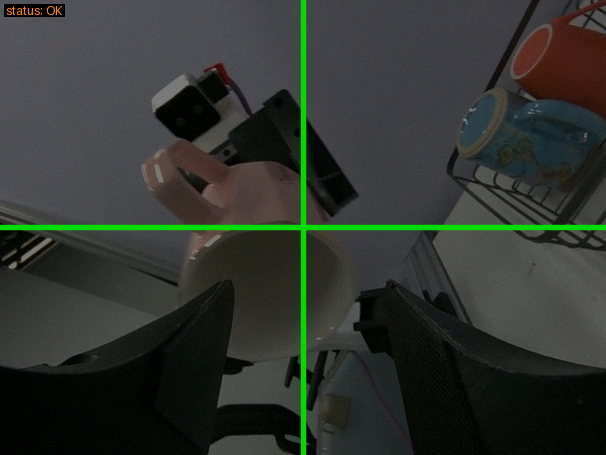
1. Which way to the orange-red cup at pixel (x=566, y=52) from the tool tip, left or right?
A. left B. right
B
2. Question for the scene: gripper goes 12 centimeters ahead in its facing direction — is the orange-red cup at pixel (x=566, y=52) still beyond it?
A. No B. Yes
B
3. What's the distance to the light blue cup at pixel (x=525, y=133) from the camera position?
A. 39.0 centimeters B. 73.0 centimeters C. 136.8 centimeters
A
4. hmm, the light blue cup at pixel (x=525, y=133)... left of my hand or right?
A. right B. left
A
